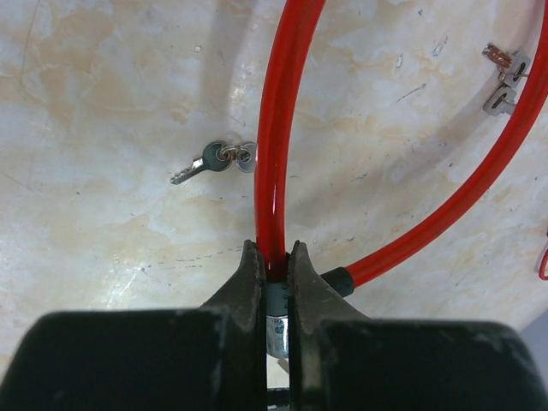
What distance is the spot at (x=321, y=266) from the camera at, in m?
It's 0.25 meters away.
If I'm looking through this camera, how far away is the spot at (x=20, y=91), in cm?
Looks like 12 centimeters.
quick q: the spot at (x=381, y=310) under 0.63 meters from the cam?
Yep.
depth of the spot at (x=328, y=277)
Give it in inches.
7 inches.
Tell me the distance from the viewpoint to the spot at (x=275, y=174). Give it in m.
Looks like 0.13 meters.
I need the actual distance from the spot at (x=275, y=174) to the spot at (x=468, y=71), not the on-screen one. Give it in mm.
Roughly 146 millimeters.
